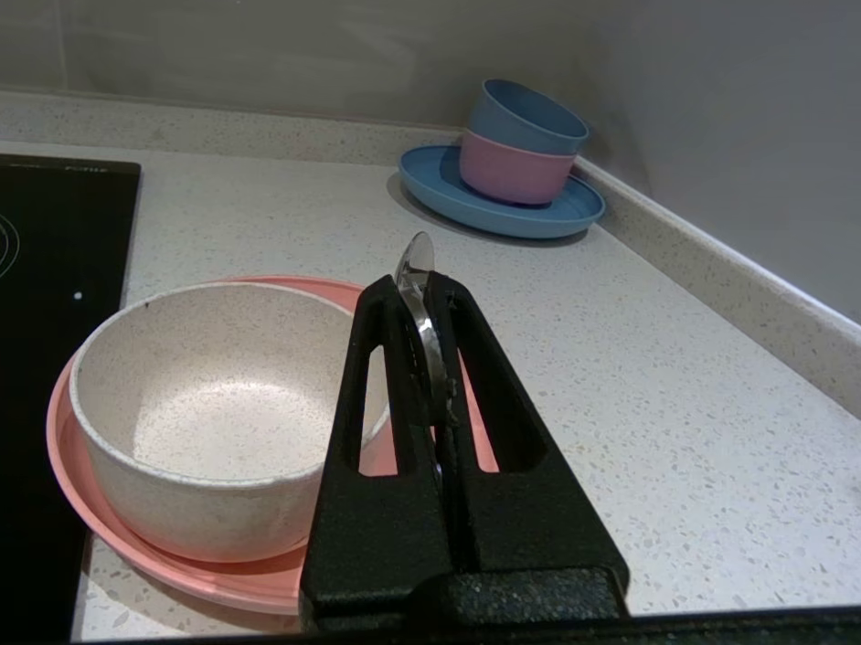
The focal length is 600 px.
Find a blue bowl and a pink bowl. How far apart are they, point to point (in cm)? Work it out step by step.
Blue bowl: pixel (515, 130), depth ≈ 56.2 cm
Pink bowl: pixel (519, 175), depth ≈ 58.1 cm
Difference across the image ≈ 3.9 cm
Depth difference = 58.1 − 56.2 = 1.9 cm
Total distance = √(difference across the image² + depth difference²) = √(3.9² + 1.9²) = 4.3 cm
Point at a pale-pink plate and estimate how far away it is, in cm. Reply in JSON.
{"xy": [255, 586], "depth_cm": 19.6}
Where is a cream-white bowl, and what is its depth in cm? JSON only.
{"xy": [207, 372], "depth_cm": 28.0}
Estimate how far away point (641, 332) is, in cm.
43.1
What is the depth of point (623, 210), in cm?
59.4
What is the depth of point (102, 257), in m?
0.386
